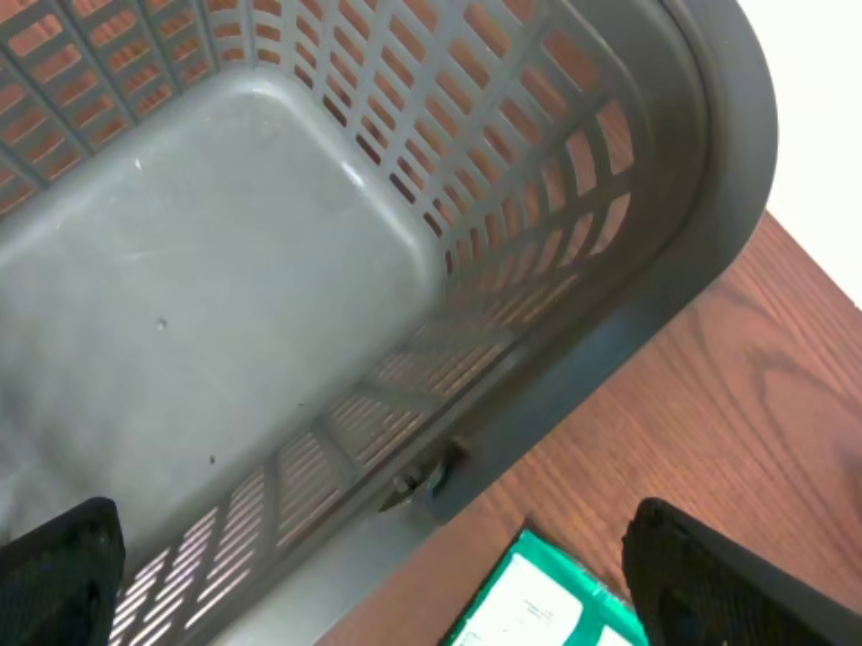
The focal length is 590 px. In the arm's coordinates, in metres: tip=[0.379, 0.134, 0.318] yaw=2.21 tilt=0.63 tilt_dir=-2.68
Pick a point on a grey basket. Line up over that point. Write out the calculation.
Grey basket: at (214, 314)
Where the gripper would land: (310, 445)
Error right in the picture ≈ -0.070 m
Error up in the picture ≈ 0.089 m
Picture right, in the arm's axes = (cos(yaw), sin(yaw)) = (cos(2.21), sin(2.21)) = (-0.597, 0.803)
Picture up, in the arm's axes = (-sin(yaw), cos(yaw)) = (-0.803, -0.597)
Move = error right × picture right + error up × picture up = -0.070 × (-0.597, 0.803) + 0.089 × (-0.803, -0.597) = (-0.030, -0.109) m
Target = tip + move = (0.379, 0.134) + (-0.030, -0.109) = (0.349, 0.025) m
Length of the move = √((-0.030)² + (-0.109)²) = 0.113 m
Already lined up (within 0.02 m)? 0.113 ≥ 0.02, so no
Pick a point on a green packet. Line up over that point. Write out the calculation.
Green packet: at (541, 603)
Where the gripper would land: (310, 445)
Error right in the picture ≈ 0.164 m
Error up in the picture ≈ -0.107 m
Picture right, in the arm's axes = (cos(yaw), sin(yaw)) = (cos(2.21), sin(2.21)) = (-0.597, 0.803)
Picture up, in the arm's axes = (-sin(yaw), cos(yaw)) = (-0.803, -0.597)
Move = error right × picture right + error up × picture up = 0.164 × (-0.597, 0.803) + (-0.107) × (-0.803, -0.597) = (-0.012, 0.196) m
Target = tip + move = (0.379, 0.134) + (-0.012, 0.196) = (0.367, 0.330) m
Length of the move = √((-0.012)² + 0.196²) = 0.196 m
Already lined up (within 0.02 m)? 0.196 ≥ 0.02, so no
